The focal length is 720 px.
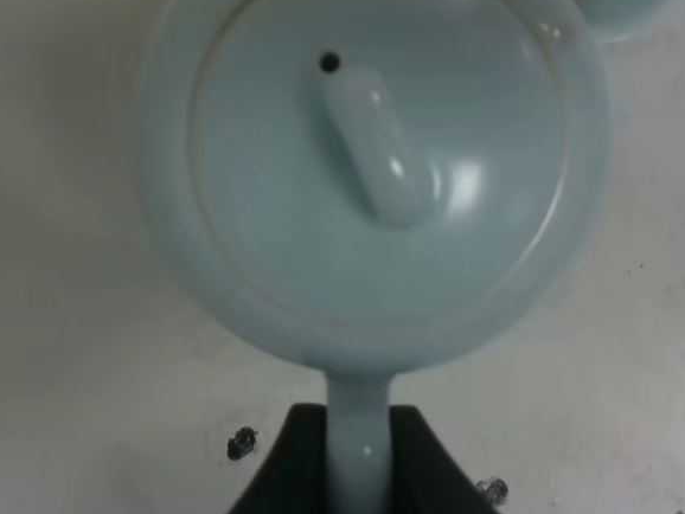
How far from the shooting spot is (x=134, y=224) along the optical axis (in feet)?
0.813

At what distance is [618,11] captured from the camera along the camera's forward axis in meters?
0.216

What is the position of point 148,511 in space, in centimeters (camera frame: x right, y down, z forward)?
(-6.6, 8.7, 24.8)

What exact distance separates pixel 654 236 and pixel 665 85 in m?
0.049

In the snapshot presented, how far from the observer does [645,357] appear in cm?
23.8

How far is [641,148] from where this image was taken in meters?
0.238

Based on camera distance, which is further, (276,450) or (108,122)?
(108,122)

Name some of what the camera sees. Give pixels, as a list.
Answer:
- loop handle (362,442)

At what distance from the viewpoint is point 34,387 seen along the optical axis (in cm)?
25.0

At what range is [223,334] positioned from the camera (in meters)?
0.246

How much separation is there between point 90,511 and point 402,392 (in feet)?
0.376

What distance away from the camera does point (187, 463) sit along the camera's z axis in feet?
0.811

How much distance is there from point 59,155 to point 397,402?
143 mm

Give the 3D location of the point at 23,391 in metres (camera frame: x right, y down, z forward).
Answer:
(-0.110, 0.047, 0.250)

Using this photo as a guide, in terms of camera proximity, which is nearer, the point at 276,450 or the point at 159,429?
the point at 276,450

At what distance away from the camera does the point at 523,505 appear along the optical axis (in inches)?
9.49

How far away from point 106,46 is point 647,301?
0.201m
